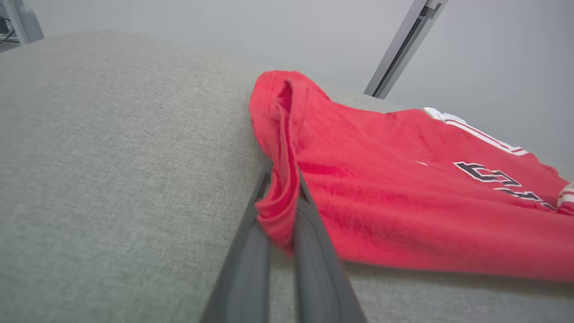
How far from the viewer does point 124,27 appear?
0.58 metres

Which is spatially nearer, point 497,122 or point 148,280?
point 148,280

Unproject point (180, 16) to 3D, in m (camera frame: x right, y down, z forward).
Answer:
(-0.273, -0.357, 0.556)

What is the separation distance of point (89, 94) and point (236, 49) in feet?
1.56

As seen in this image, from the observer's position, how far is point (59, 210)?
113mm

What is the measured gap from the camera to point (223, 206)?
0.451 ft

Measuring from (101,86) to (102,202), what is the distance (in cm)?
13.5

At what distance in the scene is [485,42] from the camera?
525 mm

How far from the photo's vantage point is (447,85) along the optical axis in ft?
2.00

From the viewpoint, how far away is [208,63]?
0.28m

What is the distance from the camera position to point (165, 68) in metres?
0.25

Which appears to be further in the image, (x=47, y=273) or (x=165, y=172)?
(x=165, y=172)

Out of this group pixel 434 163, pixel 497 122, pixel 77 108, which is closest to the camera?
pixel 77 108

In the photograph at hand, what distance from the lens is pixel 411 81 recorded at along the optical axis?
2.025 feet

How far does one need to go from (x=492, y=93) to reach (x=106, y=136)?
0.86 m

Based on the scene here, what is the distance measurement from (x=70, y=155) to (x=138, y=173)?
0.05m

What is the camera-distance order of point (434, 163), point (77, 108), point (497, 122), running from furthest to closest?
point (497, 122)
point (434, 163)
point (77, 108)

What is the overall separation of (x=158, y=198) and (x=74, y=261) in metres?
0.05

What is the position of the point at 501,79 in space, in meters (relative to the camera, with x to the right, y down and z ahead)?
(0.590, -0.208, 0.574)

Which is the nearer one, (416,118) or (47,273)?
(47,273)

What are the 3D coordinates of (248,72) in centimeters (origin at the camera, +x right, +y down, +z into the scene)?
(-5.0, -10.9, 28.9)

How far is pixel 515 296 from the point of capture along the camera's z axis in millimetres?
139

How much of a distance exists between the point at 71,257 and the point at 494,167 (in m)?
0.37
